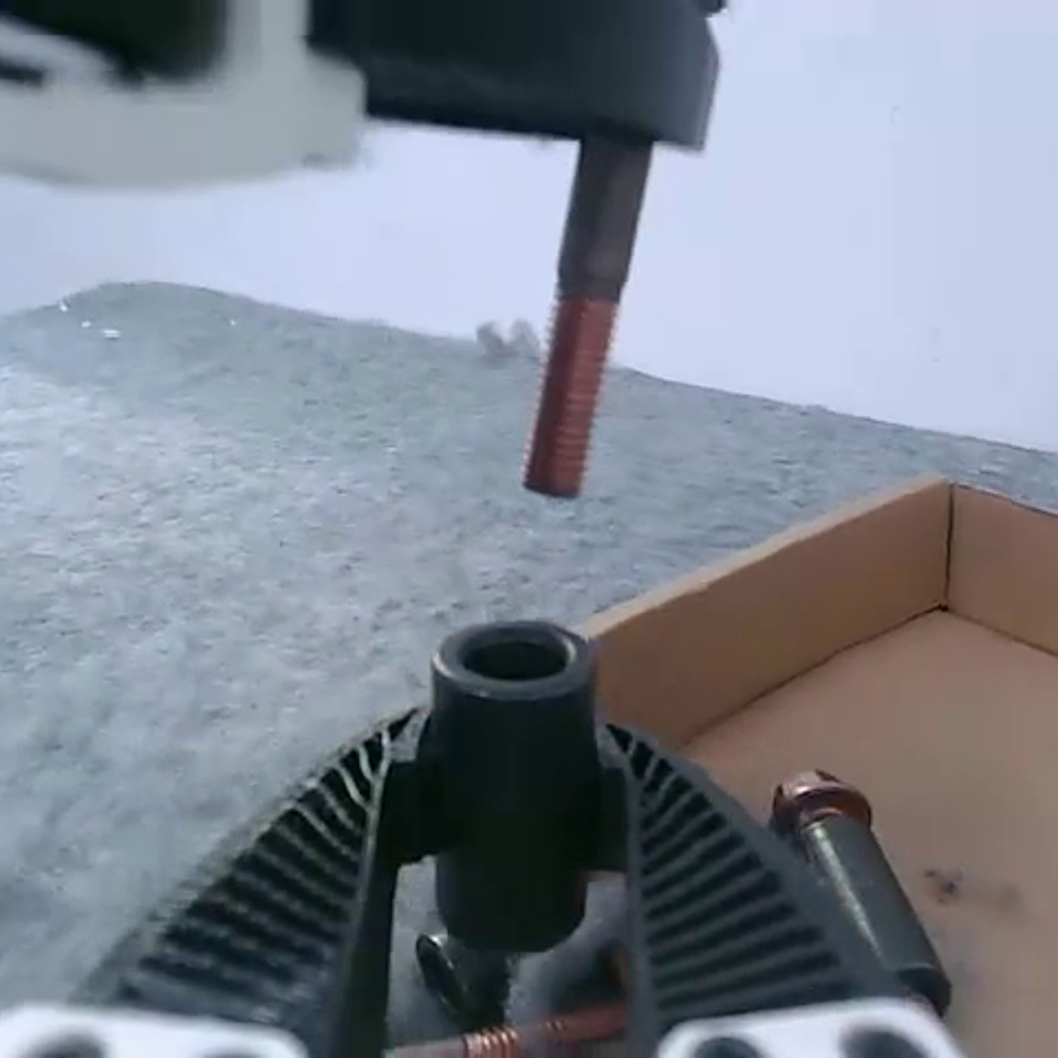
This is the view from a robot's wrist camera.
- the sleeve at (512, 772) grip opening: 20 millimetres.
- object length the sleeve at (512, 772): 40 millimetres.
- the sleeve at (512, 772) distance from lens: 110 millimetres.
